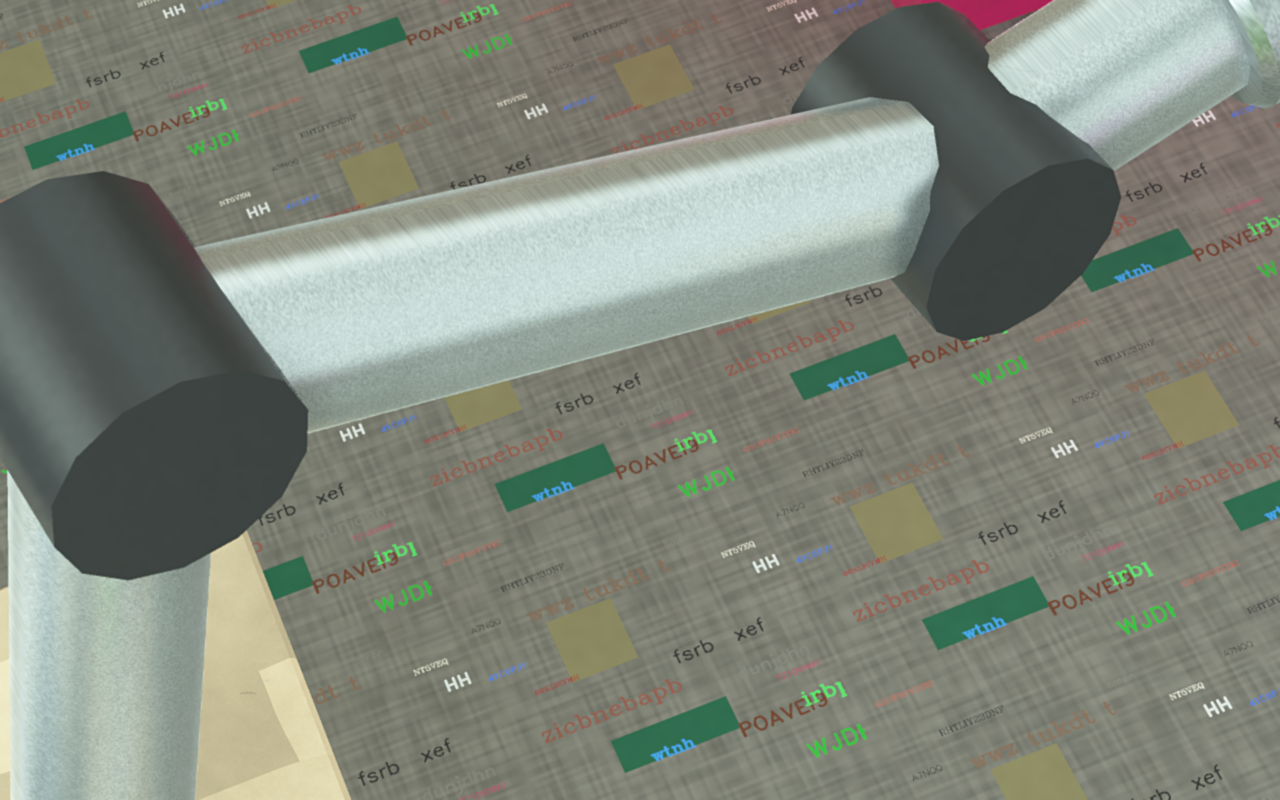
[request] What is the Euclidean distance between pixel 644,90 and pixel 457,550? Measure in feet.
[reply] approximately 1.3 feet
[request] What is the Euclidean distance between pixel 1187,273 and pixel 74,65? Measure in feet.
[reply] approximately 2.6 feet
[request] What is the Euclidean distance between pixel 1078,700 and pixel 560,217? Measure in feet.
[reply] approximately 4.1 feet
[request] Quick one: pixel 524,384 or pixel 560,217, which is farther out from the camera?
[reply] pixel 524,384
[request] Camera-wise, pixel 1078,700 or pixel 644,90, which is closer?
[reply] pixel 1078,700
[request] Quick one: depth of pixel 74,65? Measure in feet.
[reply] approximately 7.2 feet
